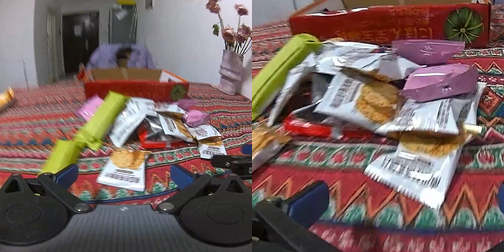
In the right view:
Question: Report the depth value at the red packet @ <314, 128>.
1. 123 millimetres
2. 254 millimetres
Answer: 2

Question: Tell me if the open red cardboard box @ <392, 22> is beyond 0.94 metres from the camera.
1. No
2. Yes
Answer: 1

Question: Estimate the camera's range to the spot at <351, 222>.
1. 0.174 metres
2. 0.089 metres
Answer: 1

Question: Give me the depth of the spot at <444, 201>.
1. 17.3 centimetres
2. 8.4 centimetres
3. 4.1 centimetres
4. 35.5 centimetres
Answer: 1

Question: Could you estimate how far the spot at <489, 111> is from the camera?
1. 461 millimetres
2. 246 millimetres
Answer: 2

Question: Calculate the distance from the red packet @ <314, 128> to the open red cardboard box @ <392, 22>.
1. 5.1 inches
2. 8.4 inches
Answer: 2

